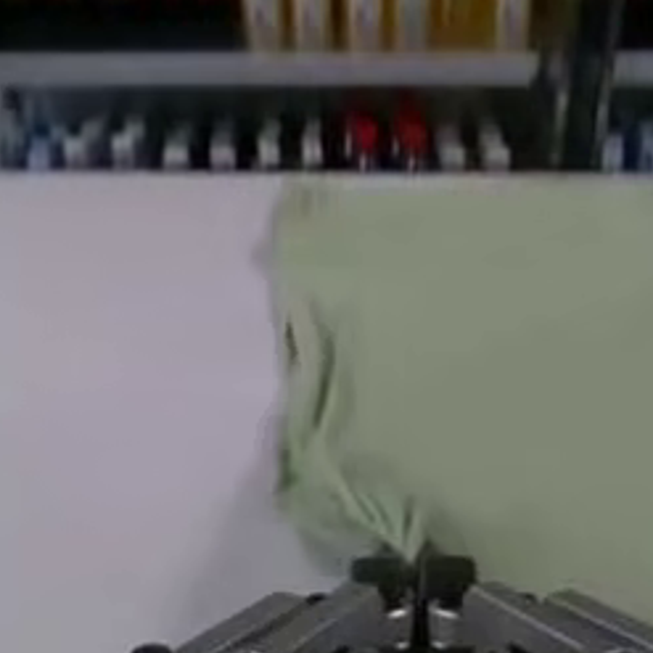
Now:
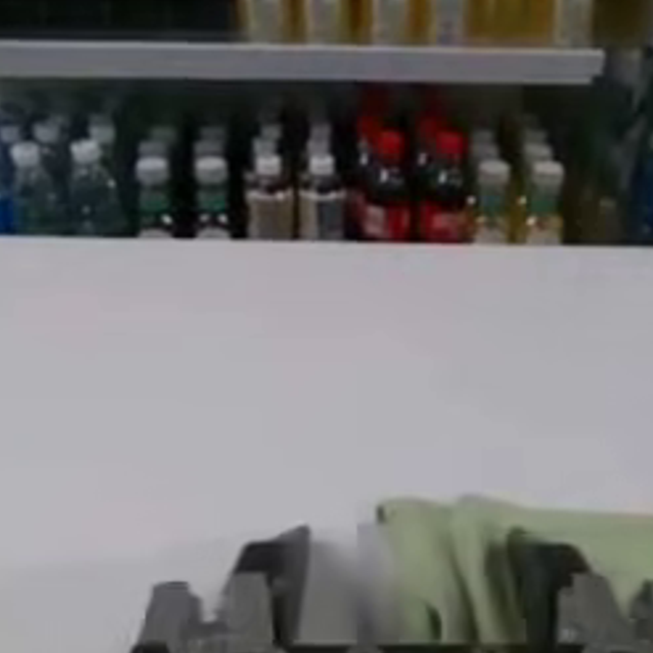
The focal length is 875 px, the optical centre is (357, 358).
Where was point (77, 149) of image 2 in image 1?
[116, 143]
